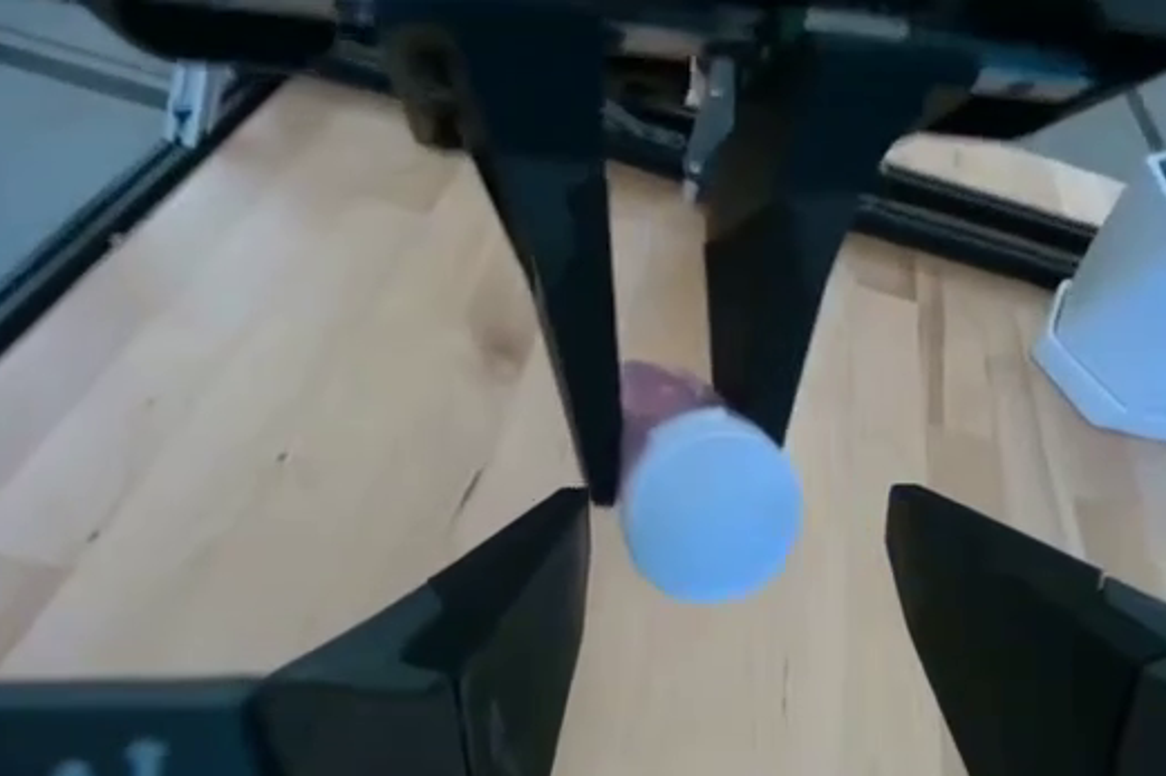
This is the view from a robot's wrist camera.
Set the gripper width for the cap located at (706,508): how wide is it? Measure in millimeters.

26 millimeters.

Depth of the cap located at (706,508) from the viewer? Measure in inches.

4.0 inches.

